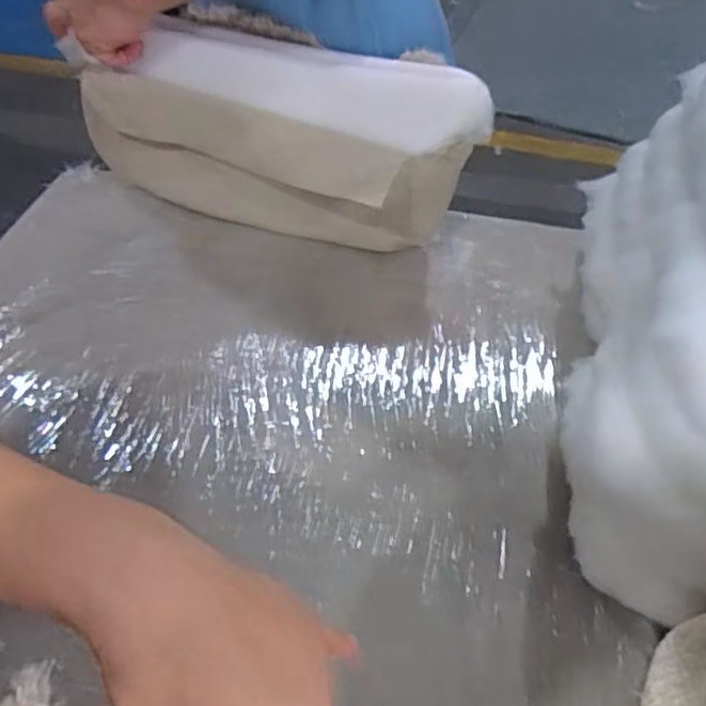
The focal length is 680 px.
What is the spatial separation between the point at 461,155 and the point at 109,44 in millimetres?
380

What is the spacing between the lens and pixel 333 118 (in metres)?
0.700

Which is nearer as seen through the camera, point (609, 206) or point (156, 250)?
point (609, 206)

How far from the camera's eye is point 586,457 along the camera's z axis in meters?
0.570

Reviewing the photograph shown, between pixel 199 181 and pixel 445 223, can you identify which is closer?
pixel 199 181

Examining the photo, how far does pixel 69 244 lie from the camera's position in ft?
2.597

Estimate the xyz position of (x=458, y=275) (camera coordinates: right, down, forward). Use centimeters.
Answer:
(12.6, -9.6, 80.5)

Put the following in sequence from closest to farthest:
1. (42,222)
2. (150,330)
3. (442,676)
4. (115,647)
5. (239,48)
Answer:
(115,647) → (442,676) → (239,48) → (150,330) → (42,222)

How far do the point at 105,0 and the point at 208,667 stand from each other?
64.0 centimetres

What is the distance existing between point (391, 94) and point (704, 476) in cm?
44.9

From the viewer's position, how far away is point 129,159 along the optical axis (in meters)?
0.808

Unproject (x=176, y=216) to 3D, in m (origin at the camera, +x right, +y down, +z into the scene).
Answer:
(-0.215, -0.170, 0.823)

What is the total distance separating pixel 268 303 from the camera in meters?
0.765

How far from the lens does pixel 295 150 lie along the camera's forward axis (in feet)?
2.262

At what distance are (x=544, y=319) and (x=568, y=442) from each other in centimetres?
19.4

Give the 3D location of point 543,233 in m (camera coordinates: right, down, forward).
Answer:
(0.241, -0.155, 0.852)

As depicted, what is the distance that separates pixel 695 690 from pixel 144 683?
0.272m

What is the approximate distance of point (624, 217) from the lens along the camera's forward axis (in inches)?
25.17

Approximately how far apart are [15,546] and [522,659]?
417 mm

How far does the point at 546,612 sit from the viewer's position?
0.581m

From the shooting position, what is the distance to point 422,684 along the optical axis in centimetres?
53.0

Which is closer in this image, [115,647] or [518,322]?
[115,647]

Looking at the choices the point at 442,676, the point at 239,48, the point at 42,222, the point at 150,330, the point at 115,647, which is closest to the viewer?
the point at 115,647
